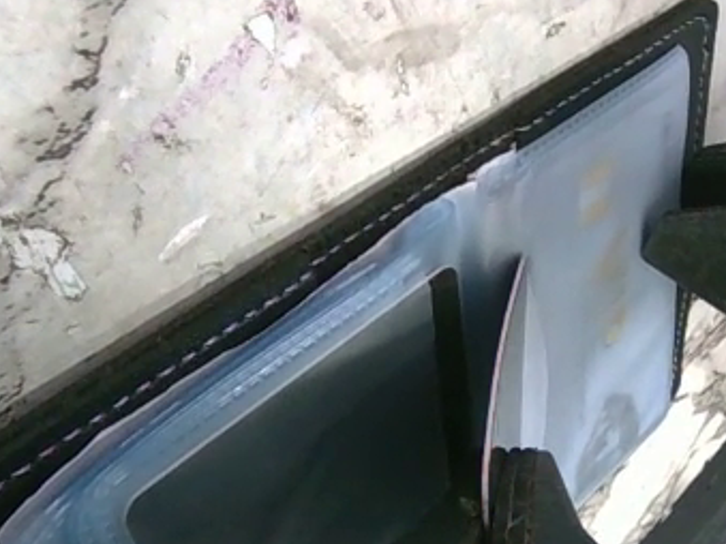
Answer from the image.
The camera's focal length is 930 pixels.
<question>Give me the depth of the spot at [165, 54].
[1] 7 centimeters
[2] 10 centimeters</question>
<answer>2</answer>
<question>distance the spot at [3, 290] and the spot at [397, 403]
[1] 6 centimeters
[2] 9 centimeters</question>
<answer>1</answer>
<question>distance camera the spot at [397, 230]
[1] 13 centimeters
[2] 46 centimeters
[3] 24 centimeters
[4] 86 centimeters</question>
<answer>1</answer>
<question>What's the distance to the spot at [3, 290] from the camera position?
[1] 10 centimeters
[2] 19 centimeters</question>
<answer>1</answer>
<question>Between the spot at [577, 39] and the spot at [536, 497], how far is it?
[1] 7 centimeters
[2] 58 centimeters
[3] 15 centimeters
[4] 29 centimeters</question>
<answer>1</answer>
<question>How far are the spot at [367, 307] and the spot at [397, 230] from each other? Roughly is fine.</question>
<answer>1 centimeter</answer>
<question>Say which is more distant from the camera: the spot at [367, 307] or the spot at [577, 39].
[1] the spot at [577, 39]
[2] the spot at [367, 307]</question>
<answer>1</answer>
